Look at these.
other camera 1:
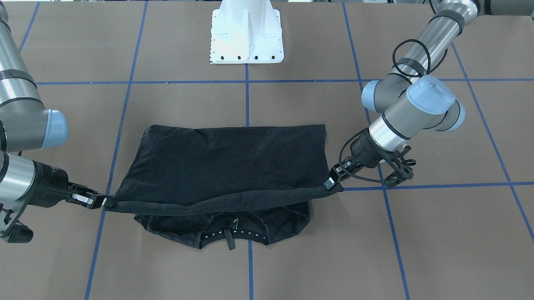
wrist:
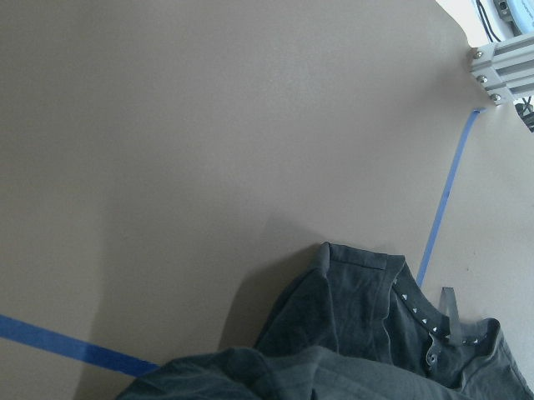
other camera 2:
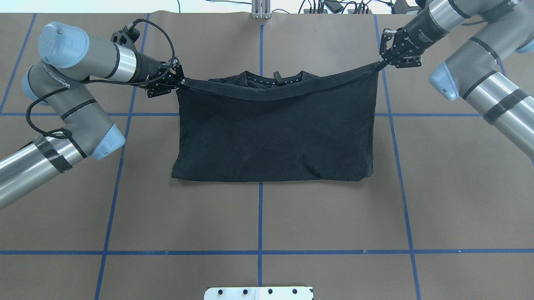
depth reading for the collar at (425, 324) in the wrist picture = 14.7 in.
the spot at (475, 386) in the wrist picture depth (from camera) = 16.4 in.
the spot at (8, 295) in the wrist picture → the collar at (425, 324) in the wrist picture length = 13.4 in.
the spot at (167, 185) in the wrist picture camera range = 9.4 in.
